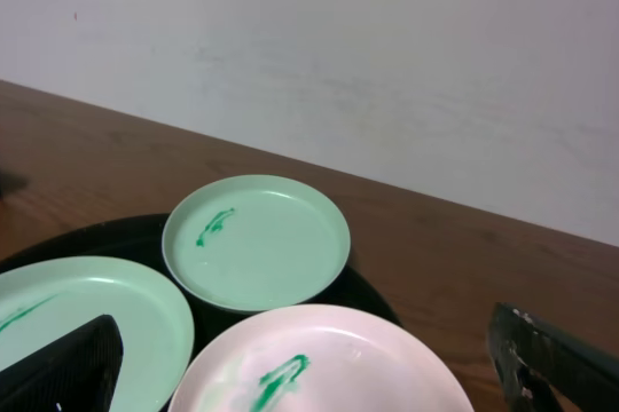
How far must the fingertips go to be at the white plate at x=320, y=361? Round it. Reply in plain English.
Estimated at 20 centimeters.
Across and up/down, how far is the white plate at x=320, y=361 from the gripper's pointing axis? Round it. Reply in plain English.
It's 2 centimeters to the right and 15 centimeters down.
